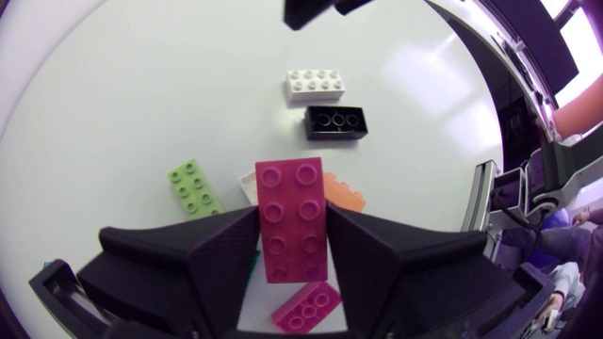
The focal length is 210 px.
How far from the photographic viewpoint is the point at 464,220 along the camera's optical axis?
0.742 ft

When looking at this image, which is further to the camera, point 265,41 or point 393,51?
point 393,51

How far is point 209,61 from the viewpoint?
0.790 ft

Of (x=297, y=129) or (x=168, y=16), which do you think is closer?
(x=297, y=129)

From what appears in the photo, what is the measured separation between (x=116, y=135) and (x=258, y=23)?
0.250 metres

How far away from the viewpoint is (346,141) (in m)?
0.233

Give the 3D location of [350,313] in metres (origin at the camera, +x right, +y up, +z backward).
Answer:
(0.022, -0.060, -0.062)

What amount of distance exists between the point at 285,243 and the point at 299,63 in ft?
0.755

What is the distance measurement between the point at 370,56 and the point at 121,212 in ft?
1.269

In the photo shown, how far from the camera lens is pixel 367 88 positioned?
10.40 inches

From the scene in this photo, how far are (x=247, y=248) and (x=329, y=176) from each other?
0.388 ft

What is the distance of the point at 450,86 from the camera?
0.312m

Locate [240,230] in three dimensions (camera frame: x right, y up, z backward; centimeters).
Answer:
(-1.8, -2.7, -7.1)

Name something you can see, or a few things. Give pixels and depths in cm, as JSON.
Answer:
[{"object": "red brick", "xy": [292, 221], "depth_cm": 9.2}]

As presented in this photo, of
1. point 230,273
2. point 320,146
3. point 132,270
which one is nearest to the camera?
point 132,270

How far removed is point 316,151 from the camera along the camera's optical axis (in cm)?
22.3

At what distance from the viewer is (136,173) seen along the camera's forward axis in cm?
18.4

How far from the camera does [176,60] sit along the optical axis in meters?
0.235
